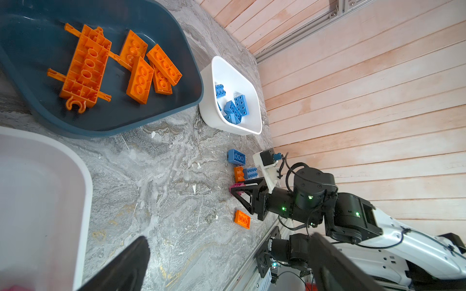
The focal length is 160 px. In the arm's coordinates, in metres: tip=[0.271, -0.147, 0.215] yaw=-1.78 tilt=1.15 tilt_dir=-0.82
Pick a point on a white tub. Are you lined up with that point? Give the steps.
White tub: pixel (219, 73)
Spot straight below the gripper: (100, 232)
Offset right in the image ≈ 0.176 m
Offset up in the image ≈ 0.365 m
Image right, in the arm's axes = (cos(yaw), sin(yaw)) = (cos(-1.78), sin(-1.78)) = (-0.208, -0.978)
Image up, in the arm's axes = (-sin(yaw), cos(yaw)) = (0.978, -0.208)
Move = offset right × image right + offset up × image up = 0.176 × (-0.208, -0.978) + 0.365 × (0.978, -0.208) = (0.320, -0.248) m
Target = tip + move = (0.271, -0.147) + (0.320, -0.248) = (0.591, -0.395) m
Distance to move = √(0.320² + (-0.248)²) = 0.405 m
Lined up (within 0.02 m)? 0.405 ≥ 0.02, so no
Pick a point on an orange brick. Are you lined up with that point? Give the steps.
Orange brick: pixel (241, 217)
Spot straight below the gripper: (100, 232)
Offset right in the image ≈ 0.321 m
Offset up in the image ≈ 0.017 m
Image right, in the arm's axes = (cos(yaw), sin(yaw)) = (cos(-1.78), sin(-1.78)) = (-0.208, -0.978)
Image up, in the arm's axes = (-sin(yaw), cos(yaw)) = (0.978, -0.208)
Move = offset right × image right + offset up × image up = 0.321 × (-0.208, -0.978) + 0.017 × (0.978, -0.208) = (-0.050, -0.317) m
Target = tip + move = (0.271, -0.147) + (-0.050, -0.317) = (0.221, -0.464) m
Distance to move = √((-0.050)² + (-0.317)²) = 0.321 m
Lined up (within 0.02 m)? 0.321 ≥ 0.02, so no
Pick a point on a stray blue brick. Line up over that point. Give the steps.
Stray blue brick: pixel (237, 158)
Spot straight below the gripper: (100, 232)
Offset right in the image ≈ 0.281 m
Offset up in the image ≈ 0.165 m
Image right, in the arm's axes = (cos(yaw), sin(yaw)) = (cos(-1.78), sin(-1.78)) = (-0.208, -0.978)
Image up, in the arm's axes = (-sin(yaw), cos(yaw)) = (0.978, -0.208)
Move = offset right × image right + offset up × image up = 0.281 × (-0.208, -0.978) + 0.165 × (0.978, -0.208) = (0.103, -0.309) m
Target = tip + move = (0.271, -0.147) + (0.103, -0.309) = (0.374, -0.456) m
Distance to move = √(0.103² + (-0.309)²) = 0.326 m
Lined up to begin with (within 0.02 m)? 0.326 ≥ 0.02, so no
